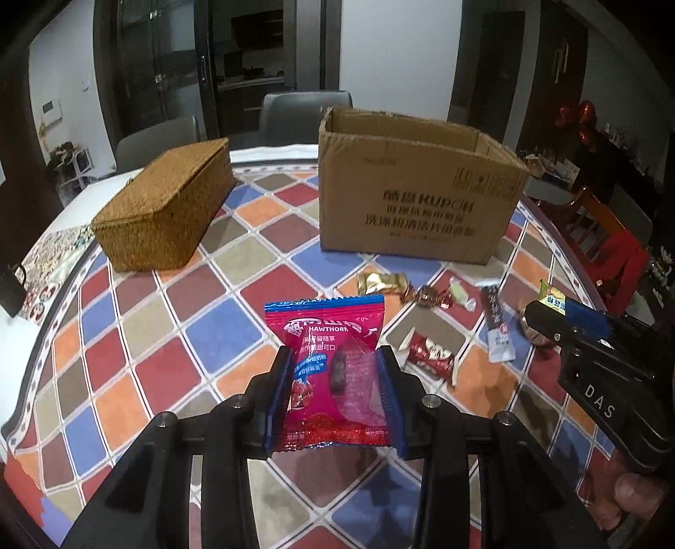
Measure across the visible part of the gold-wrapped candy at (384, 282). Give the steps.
True size ~ 5.8 cm
Edges: (357, 284), (408, 282)
Apparent size = sqrt((408 - 357)**2 + (284 - 282)**2) = 51 px
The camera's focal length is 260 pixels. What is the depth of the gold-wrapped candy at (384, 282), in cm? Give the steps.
Distance from the camera = focal length * true size / apparent size = 260 * 5.8 / 51 = 29.6 cm
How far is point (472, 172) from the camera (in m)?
0.22
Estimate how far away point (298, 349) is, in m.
0.11
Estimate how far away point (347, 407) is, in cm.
8.7
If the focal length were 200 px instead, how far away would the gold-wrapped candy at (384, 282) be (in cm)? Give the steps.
Distance from the camera = focal length * true size / apparent size = 200 * 5.8 / 51 = 22.7 cm
